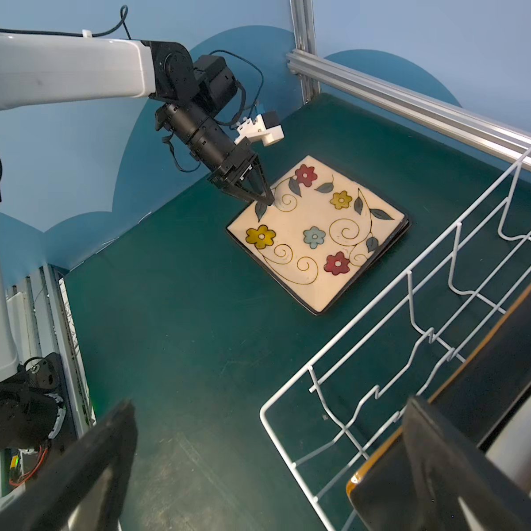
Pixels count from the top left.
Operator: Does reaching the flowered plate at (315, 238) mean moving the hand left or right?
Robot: Right
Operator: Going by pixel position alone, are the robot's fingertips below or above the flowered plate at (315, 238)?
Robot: Below
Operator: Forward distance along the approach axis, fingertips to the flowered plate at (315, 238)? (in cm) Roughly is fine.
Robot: 37 cm
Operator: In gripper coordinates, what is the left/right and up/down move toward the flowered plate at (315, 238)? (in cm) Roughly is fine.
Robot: Right by 9 cm; down by 13 cm
